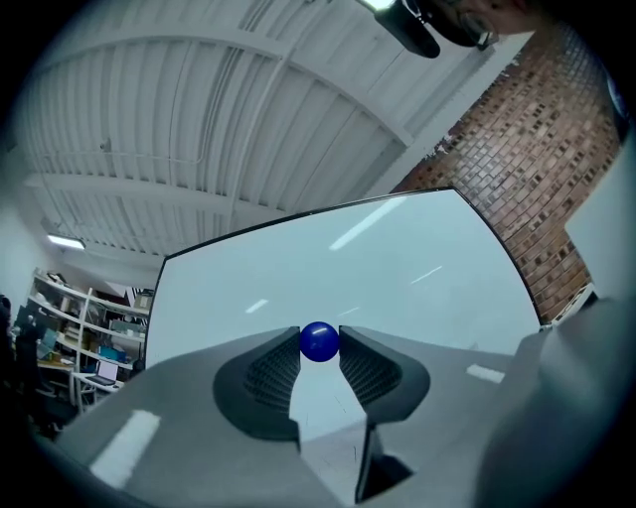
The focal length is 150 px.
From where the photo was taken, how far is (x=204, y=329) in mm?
292

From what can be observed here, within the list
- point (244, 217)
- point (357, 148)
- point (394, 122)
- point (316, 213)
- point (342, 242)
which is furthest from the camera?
point (244, 217)

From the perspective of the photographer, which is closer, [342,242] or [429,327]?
[429,327]

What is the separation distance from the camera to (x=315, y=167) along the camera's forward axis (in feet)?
4.651

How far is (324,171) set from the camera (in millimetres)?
1467

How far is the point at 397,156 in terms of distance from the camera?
131.0cm

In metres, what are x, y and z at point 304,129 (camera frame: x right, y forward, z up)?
(-0.113, 1.103, 1.105)

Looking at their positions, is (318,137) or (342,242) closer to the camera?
(342,242)

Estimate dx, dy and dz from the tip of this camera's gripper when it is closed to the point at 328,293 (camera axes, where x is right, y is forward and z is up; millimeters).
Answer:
(15, 194, -29)

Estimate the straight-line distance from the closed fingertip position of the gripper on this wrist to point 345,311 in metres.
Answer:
0.185

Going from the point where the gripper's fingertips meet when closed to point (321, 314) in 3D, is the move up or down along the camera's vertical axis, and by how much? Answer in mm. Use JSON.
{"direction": "down", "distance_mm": 66}

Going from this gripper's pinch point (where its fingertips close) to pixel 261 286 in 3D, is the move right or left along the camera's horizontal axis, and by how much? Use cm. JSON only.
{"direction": "left", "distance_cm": 13.8}

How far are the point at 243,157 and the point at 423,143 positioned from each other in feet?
5.366

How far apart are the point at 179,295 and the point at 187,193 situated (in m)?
1.498

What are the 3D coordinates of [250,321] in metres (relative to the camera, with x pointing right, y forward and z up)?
(-0.143, 0.292, -0.148)

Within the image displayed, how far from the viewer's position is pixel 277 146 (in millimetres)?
1183

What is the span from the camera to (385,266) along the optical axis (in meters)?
0.314

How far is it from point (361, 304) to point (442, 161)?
1.406m

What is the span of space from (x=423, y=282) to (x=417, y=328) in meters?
0.100

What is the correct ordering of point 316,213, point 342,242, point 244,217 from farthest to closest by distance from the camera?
point 244,217
point 316,213
point 342,242

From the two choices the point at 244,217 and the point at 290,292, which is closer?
the point at 290,292

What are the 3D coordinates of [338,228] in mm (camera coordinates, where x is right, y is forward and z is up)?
(55, 390, 66)

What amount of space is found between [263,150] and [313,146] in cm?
46.6

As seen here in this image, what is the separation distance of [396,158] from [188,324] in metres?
1.963

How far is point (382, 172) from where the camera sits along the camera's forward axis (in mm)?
1535

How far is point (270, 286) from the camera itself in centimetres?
33.1

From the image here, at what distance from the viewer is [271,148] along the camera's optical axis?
1185 mm
